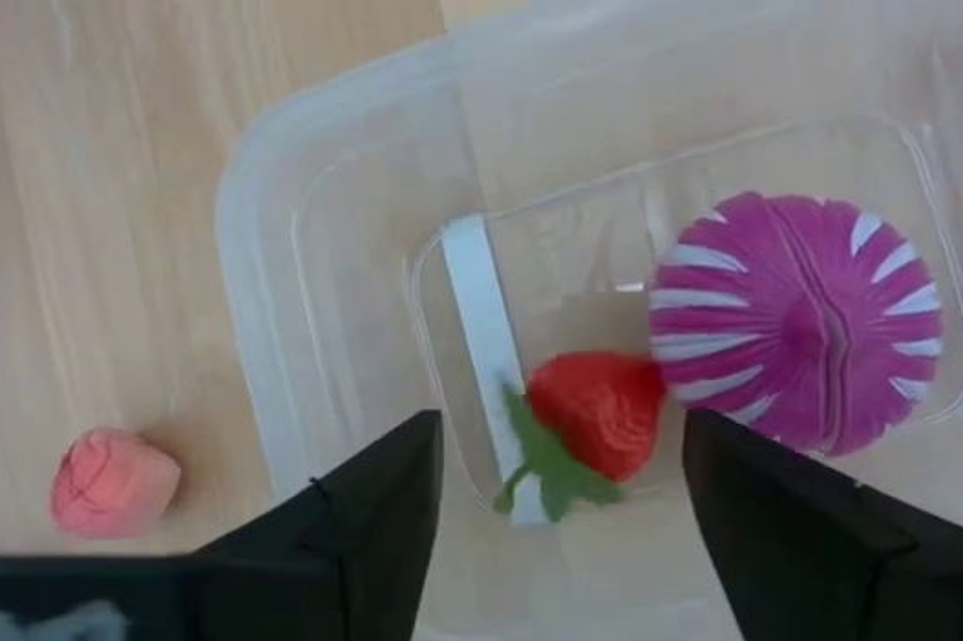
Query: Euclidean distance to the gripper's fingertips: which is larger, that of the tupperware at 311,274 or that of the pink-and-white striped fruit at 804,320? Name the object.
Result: the tupperware
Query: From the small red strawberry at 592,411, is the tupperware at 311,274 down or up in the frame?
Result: up
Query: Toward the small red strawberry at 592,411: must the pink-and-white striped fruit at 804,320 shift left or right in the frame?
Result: left
